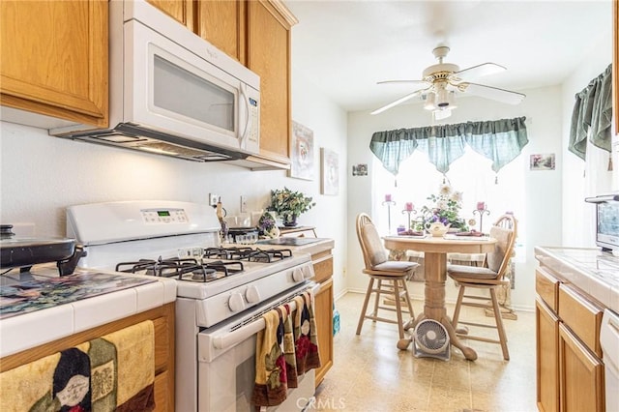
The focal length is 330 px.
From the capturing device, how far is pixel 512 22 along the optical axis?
2307 millimetres

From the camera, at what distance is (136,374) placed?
0.81 meters

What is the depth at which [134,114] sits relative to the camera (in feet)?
3.61

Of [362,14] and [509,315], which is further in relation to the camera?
[509,315]

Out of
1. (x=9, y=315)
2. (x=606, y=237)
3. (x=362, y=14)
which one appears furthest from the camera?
(x=362, y=14)

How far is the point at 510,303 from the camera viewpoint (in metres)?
3.60

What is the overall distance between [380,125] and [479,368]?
3.01 meters

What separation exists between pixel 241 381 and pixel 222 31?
1.54 metres

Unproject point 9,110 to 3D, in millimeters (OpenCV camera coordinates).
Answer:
(-901, -286, 991)

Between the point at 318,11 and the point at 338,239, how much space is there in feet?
8.86

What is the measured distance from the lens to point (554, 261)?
4.60 ft

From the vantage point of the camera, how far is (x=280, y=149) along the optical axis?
2115 millimetres

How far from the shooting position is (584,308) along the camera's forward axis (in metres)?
1.08

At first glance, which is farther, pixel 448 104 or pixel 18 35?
pixel 448 104

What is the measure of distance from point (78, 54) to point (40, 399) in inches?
38.0

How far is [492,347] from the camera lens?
2.71 metres

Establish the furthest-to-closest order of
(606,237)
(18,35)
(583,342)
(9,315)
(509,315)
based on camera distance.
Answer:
(509,315) → (606,237) → (583,342) → (18,35) → (9,315)

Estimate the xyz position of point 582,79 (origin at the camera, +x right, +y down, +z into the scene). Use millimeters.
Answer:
(2432, -1123, 2938)

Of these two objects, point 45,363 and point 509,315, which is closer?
point 45,363

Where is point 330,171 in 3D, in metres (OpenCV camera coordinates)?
(0.25, -0.41, 3.95)

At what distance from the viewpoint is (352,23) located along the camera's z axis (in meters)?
2.34

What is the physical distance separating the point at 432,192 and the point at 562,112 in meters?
1.54

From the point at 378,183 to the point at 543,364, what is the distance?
2969 mm
